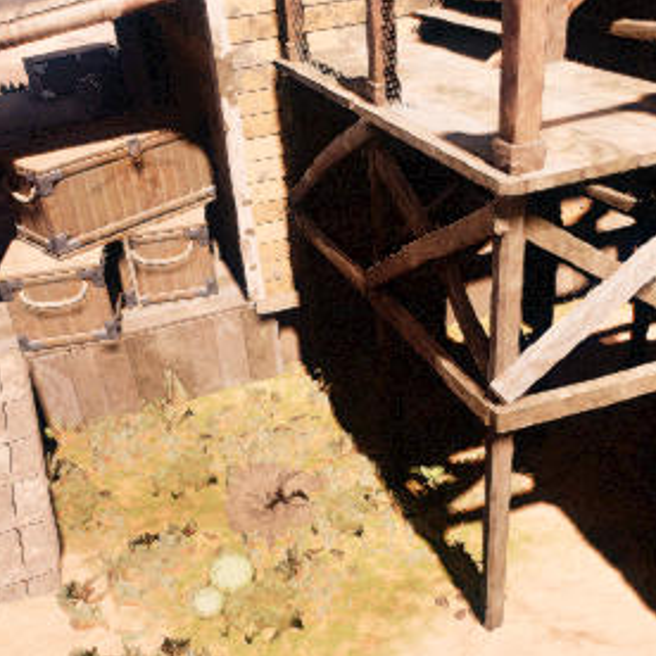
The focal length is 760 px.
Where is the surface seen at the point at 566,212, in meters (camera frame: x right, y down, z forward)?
(2.72, -1.31, 8.88)

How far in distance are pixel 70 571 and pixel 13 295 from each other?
8.68ft

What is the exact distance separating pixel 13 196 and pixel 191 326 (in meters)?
2.19

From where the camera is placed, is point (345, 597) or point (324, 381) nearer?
point (345, 597)

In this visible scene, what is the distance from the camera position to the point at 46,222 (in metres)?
7.14

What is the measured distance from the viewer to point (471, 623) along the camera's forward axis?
18.1ft

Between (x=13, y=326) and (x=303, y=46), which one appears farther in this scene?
(x=13, y=326)

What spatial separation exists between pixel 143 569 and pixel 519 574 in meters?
2.97

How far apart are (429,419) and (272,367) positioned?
1.87m

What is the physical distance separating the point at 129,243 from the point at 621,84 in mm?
4826

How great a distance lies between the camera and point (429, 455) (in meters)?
7.16

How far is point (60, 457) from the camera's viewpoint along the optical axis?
752 centimetres

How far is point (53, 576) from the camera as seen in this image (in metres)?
6.11

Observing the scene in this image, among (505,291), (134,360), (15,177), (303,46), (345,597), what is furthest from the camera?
(134,360)

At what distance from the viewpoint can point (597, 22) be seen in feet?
21.9

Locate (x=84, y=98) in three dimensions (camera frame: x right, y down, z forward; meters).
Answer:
(-5.35, -4.99, 16.45)

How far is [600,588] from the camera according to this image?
571 cm

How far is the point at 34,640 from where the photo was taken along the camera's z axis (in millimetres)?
5642

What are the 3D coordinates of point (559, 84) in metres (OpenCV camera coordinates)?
(1.52, -1.61, 5.15)

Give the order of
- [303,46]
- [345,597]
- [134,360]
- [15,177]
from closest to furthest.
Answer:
1. [345,597]
2. [303,46]
3. [15,177]
4. [134,360]

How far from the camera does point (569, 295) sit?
956cm

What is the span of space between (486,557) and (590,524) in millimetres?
1566

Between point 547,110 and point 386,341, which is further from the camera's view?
point 386,341
